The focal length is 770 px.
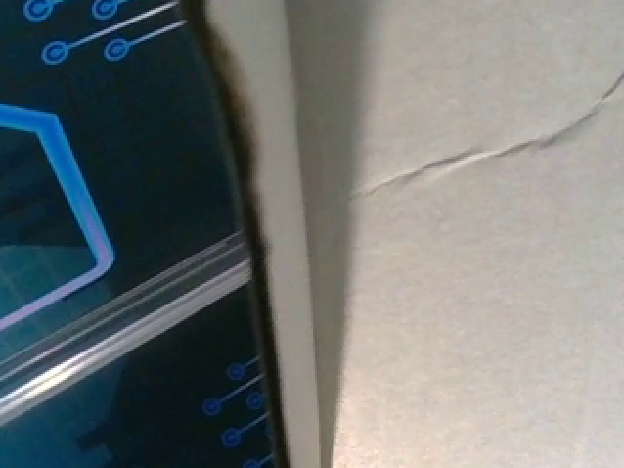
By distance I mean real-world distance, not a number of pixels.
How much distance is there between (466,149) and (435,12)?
1.7cm

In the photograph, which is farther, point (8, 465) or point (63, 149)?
point (8, 465)

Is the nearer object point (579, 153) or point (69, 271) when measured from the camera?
point (579, 153)

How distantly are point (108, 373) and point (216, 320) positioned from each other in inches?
4.74

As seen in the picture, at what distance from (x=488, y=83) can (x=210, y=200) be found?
25.00 inches

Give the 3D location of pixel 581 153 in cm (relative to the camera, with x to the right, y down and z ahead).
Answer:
(3.6, -1.1, 10.4)

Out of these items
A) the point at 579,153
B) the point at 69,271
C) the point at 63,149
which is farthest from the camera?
the point at 69,271

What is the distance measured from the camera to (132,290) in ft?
2.497

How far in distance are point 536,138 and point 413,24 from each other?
0.024 meters

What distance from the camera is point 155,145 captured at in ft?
2.021

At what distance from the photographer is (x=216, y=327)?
2.579 feet

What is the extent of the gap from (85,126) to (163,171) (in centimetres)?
10.2

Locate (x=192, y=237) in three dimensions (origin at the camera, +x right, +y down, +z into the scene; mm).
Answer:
(-117, 5, 752)

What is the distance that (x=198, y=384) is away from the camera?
754mm

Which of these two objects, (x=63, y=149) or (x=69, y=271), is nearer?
(x=63, y=149)

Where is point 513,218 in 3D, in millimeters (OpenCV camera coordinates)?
(27, -2, 104)

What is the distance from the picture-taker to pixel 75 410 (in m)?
0.737

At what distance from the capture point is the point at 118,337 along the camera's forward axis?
0.746 meters

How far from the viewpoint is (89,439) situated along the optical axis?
723 millimetres

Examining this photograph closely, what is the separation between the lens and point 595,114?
103 mm

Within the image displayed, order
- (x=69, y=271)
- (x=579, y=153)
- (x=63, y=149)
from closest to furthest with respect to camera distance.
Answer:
(x=579, y=153)
(x=63, y=149)
(x=69, y=271)

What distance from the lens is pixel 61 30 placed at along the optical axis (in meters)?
0.481

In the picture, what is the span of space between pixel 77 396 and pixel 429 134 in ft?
2.349
